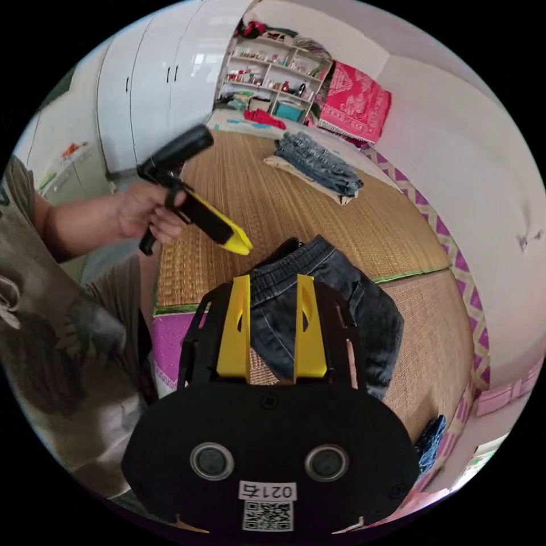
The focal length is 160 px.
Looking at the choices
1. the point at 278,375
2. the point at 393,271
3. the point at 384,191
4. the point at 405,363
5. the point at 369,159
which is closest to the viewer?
the point at 278,375

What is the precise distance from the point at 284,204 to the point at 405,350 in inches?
33.06

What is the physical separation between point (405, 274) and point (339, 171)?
27.32 inches

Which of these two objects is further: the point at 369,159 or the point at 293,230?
the point at 369,159

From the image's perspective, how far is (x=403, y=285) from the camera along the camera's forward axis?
70.8cm

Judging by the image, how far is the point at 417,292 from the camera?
2.428 ft

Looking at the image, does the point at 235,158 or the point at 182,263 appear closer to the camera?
the point at 182,263

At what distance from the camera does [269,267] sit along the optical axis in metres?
0.450

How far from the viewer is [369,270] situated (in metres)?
0.645

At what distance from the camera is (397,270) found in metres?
0.735

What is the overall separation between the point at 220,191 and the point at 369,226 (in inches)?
31.92

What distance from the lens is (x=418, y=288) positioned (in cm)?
76.0

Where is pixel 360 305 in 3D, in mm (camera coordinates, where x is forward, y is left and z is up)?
(502, -292, -82)

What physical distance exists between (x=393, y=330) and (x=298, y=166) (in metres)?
0.900

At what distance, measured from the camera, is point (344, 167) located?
76.6 cm

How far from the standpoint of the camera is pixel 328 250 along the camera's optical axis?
0.506 meters

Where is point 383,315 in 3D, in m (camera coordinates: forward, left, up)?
(0.500, -0.392, -0.126)

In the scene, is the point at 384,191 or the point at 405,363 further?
the point at 384,191

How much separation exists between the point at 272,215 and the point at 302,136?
70.5cm

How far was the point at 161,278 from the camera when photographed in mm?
369

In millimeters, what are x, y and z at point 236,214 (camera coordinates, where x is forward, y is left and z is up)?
(538, 133, 235)

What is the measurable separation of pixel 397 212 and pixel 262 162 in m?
1.241

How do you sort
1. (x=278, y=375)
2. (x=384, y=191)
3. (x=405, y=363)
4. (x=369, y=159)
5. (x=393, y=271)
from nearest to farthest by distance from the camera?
(x=278, y=375)
(x=405, y=363)
(x=393, y=271)
(x=384, y=191)
(x=369, y=159)
